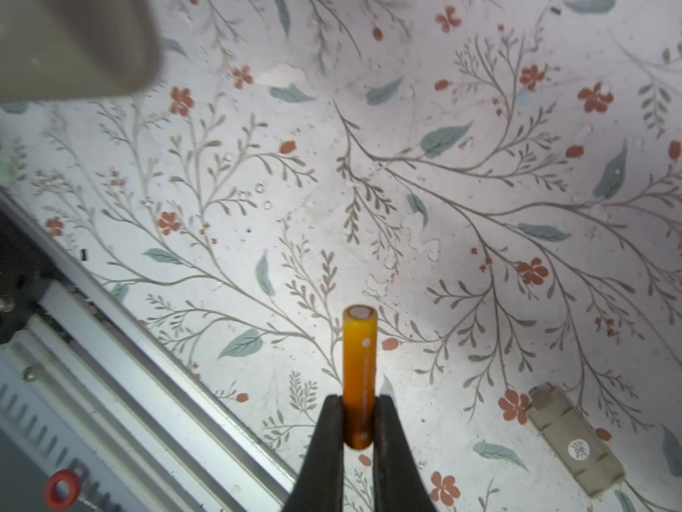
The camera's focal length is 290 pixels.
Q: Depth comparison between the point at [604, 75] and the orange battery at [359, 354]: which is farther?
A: The farther one is the point at [604, 75].
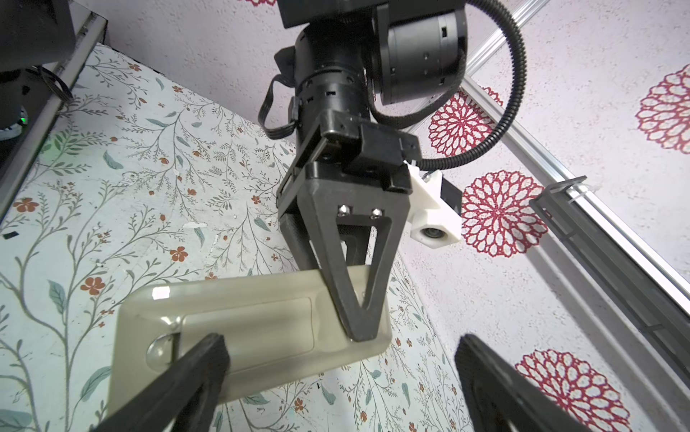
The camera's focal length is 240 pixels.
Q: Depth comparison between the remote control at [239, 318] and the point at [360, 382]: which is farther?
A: The farther one is the point at [360, 382].
